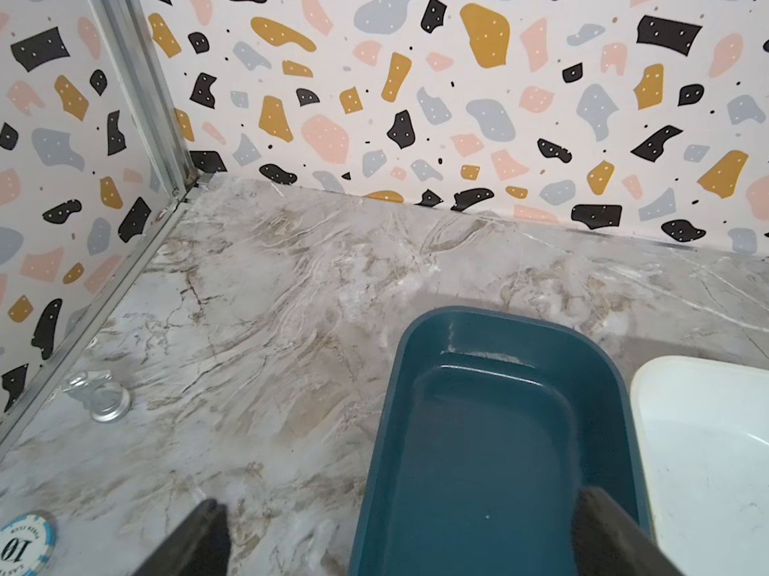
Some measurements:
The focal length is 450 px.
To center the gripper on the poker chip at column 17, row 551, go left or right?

left

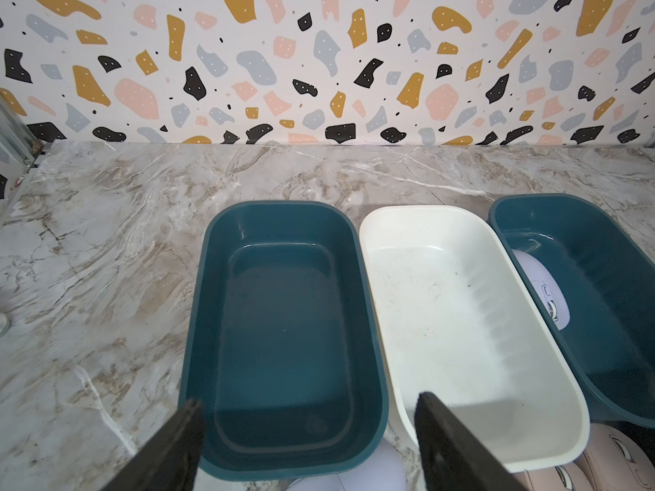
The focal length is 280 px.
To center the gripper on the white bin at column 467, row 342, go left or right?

right

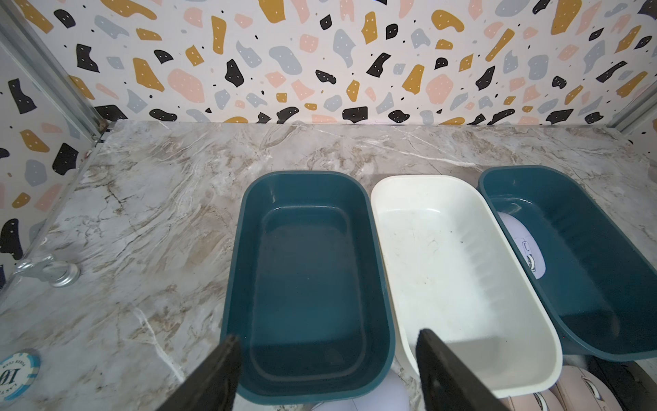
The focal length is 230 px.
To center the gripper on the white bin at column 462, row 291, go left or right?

right

